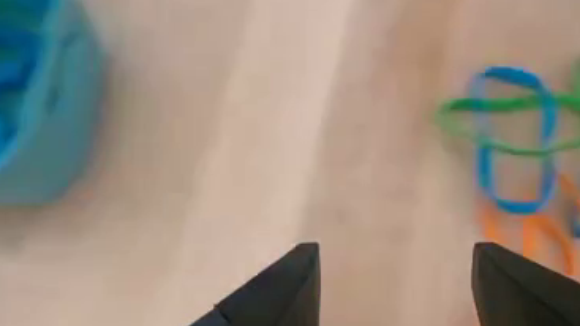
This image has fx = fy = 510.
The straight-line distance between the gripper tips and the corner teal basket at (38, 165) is 5.6 inches.
